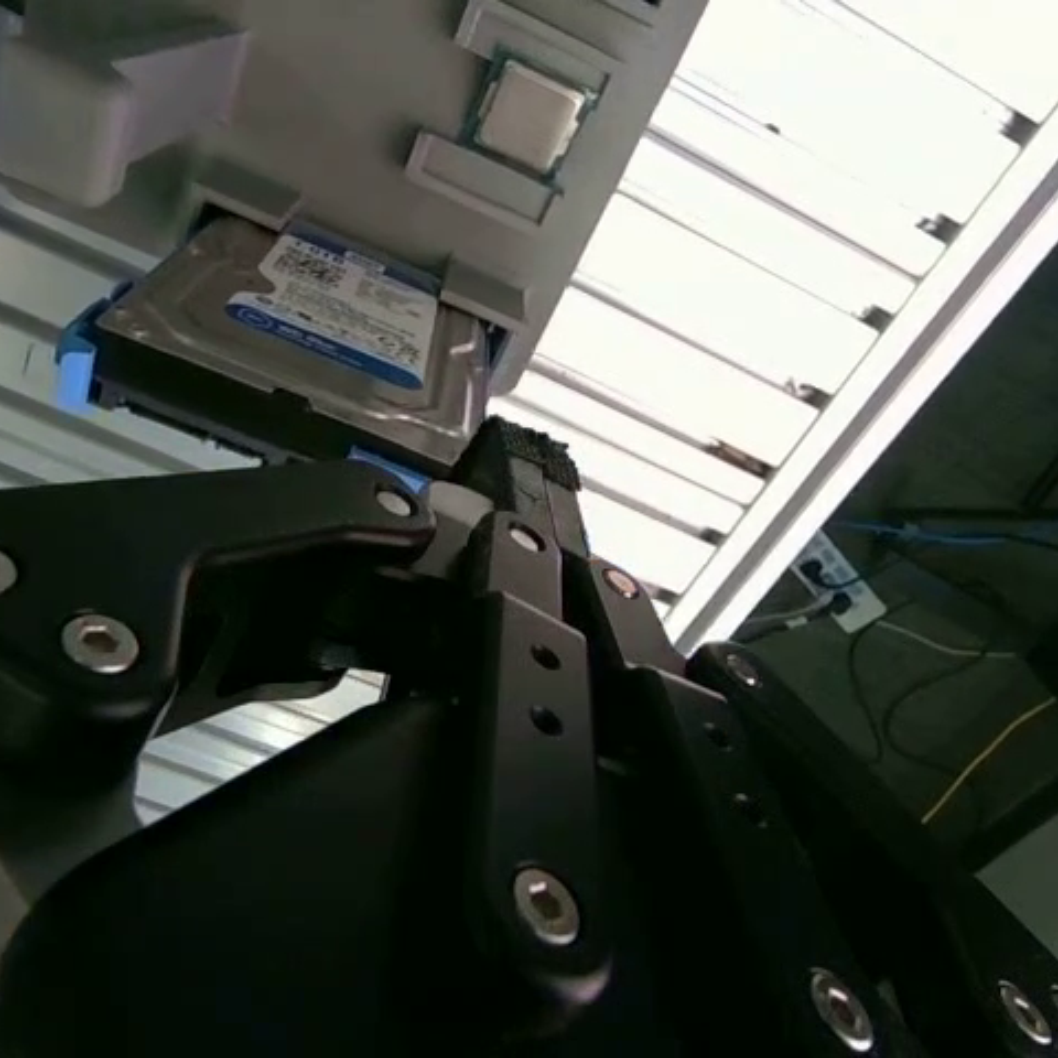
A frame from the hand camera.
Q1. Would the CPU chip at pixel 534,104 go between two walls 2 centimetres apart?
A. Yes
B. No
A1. B.

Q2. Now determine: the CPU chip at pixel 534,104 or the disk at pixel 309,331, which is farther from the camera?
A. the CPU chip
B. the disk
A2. A.

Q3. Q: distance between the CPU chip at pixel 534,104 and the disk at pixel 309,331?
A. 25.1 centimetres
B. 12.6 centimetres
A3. B.

